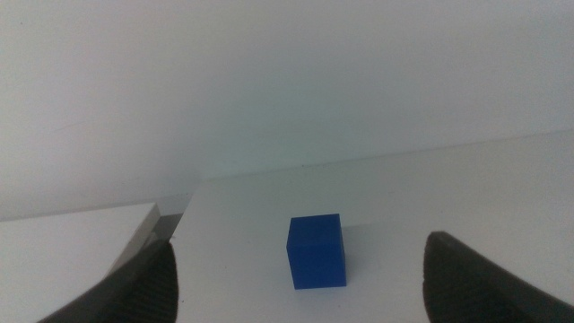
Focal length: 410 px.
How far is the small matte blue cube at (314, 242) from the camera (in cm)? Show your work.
Physical span: about 6.8 cm
Edges: (312, 216), (318, 287)
Span in the image = sqrt((318 - 312)^2 + (287 - 216)^2) = 71 px
Depth = focal length * physical span / span in the image = 410 * 6.8 / 71 = 39.3 cm
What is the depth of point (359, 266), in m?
0.412
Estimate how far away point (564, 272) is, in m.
0.355
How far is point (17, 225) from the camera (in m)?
0.630
